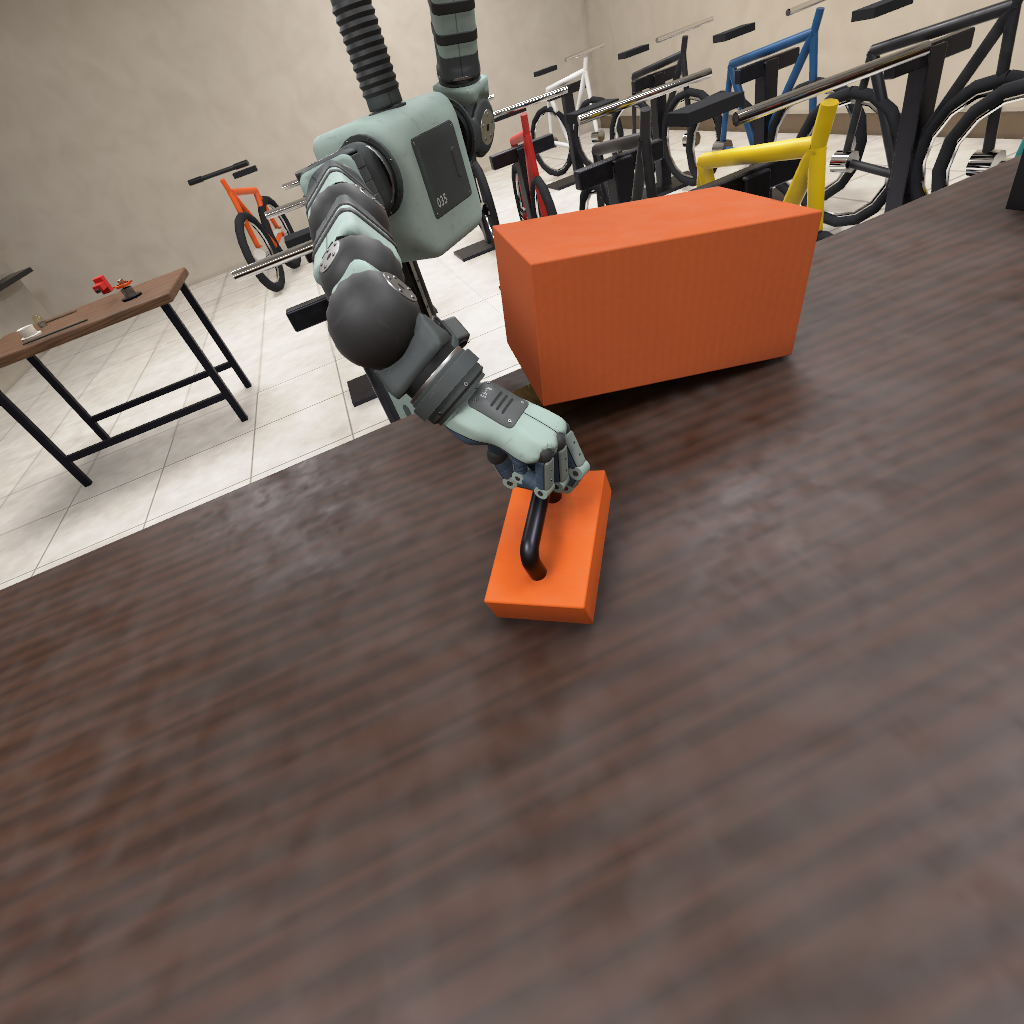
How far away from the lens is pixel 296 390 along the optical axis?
369.7 centimetres

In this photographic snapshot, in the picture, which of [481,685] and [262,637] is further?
[262,637]

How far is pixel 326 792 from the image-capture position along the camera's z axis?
0.410 metres

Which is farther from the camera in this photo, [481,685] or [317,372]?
[317,372]

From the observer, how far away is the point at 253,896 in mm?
368

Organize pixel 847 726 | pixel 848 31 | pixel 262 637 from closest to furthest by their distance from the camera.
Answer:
pixel 847 726 < pixel 262 637 < pixel 848 31

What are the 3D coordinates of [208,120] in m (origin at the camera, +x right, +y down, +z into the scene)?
(-3.816, -4.923, 6.715)

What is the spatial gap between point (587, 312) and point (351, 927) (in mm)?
566

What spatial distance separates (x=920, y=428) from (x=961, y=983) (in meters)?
0.448

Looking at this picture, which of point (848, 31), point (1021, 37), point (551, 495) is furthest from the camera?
point (848, 31)

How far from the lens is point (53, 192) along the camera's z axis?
6614 millimetres

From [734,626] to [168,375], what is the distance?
5.554 m

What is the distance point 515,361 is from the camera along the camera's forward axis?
3.129m

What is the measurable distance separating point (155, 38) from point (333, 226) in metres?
8.681

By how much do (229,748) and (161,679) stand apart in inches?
5.72

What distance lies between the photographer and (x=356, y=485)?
0.718 meters

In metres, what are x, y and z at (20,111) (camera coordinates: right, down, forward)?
(-5.656, -4.609, 6.145)

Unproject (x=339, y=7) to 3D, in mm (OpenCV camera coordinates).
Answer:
(-267, -782, 828)

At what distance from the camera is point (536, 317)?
570mm

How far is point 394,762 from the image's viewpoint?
41.3 centimetres

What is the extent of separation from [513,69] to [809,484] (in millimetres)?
9290

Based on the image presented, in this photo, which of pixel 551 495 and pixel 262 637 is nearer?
pixel 551 495

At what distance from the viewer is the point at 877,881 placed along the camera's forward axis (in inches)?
11.38
